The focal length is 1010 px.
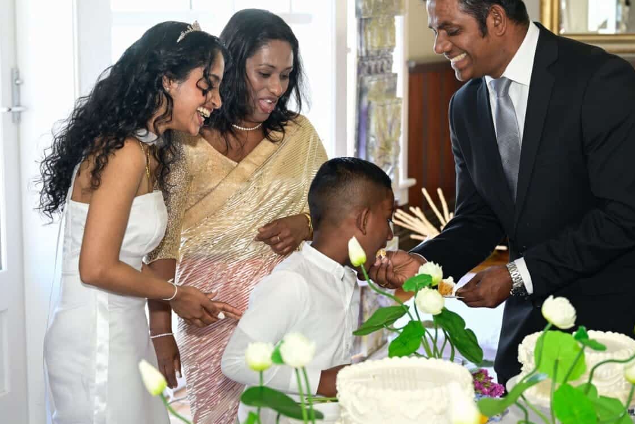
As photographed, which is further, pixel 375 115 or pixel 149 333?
pixel 375 115

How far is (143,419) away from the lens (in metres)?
2.16

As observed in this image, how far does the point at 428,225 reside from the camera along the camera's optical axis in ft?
16.8

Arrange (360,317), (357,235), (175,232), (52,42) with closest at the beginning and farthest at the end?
(357,235) → (175,232) → (52,42) → (360,317)

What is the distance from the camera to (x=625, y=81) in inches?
79.4

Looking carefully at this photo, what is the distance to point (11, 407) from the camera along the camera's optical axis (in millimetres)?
3351

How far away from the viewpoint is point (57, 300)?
2.17 m

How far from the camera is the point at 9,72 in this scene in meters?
3.28

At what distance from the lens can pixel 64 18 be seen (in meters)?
3.24

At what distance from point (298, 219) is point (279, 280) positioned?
1.89 ft

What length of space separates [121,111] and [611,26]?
20.2ft

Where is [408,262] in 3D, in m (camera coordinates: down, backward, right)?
(0.10, -2.05, 0.18)

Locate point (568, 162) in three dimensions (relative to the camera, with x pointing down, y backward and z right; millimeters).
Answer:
(-102, -2056, 511)

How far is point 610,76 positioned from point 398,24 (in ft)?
13.4

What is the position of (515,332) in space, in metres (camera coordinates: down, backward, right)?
(0.26, -2.17, 0.42)

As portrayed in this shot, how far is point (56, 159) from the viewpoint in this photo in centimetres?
214

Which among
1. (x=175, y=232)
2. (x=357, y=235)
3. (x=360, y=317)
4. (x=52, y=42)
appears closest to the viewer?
(x=357, y=235)

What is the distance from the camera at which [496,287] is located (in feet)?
6.60

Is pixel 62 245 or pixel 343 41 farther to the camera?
pixel 343 41

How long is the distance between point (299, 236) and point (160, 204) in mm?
468

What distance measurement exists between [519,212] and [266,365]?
1156 millimetres

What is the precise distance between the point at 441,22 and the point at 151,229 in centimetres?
75
